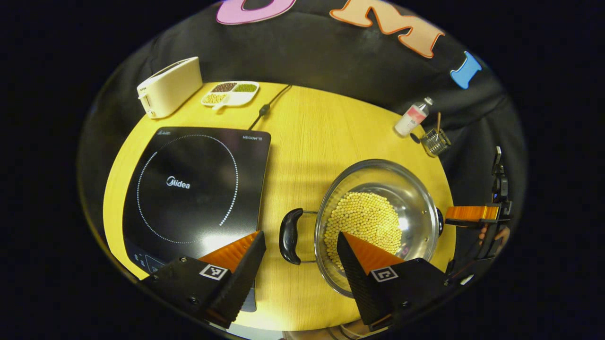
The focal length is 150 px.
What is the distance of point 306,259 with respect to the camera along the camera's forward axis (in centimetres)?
20.2

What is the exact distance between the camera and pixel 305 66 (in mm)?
346

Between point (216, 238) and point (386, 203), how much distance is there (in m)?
0.303

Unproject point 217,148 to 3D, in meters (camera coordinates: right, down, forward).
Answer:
(-0.134, -0.044, 0.206)

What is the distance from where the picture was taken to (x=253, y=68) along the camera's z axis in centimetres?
35.2

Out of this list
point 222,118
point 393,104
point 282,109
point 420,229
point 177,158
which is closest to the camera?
point 177,158

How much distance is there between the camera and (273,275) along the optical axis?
0.178 metres

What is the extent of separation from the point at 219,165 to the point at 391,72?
543mm

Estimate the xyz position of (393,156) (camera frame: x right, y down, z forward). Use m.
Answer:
(0.248, -0.051, 0.360)

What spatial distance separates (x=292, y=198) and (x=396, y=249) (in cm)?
24.6

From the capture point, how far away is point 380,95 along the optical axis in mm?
417

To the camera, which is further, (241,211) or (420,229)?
(420,229)

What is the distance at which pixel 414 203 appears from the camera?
245 millimetres

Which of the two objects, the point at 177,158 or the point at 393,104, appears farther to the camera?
the point at 393,104

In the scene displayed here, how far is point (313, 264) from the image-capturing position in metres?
0.199

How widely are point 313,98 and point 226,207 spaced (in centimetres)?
40.5

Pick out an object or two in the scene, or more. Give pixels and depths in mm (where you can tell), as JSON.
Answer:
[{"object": "wire basket", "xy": [435, 141]}, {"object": "cream toaster", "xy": [168, 87]}, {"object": "bottle", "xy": [411, 117], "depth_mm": 324}, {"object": "black induction cooktop", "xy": [194, 184], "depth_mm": 173}, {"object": "steel pot", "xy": [418, 200], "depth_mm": 239}]

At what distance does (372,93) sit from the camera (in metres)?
0.418
